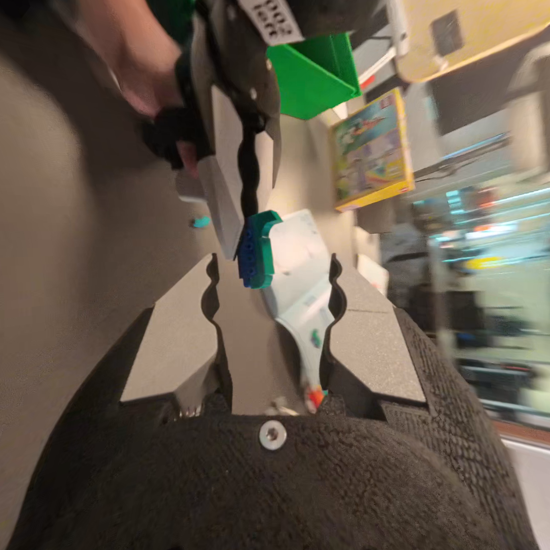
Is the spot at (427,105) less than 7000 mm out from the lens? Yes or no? yes
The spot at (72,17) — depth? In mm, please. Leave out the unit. 160
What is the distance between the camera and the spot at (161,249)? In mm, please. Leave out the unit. 212
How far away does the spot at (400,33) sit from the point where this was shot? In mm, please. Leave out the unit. 425
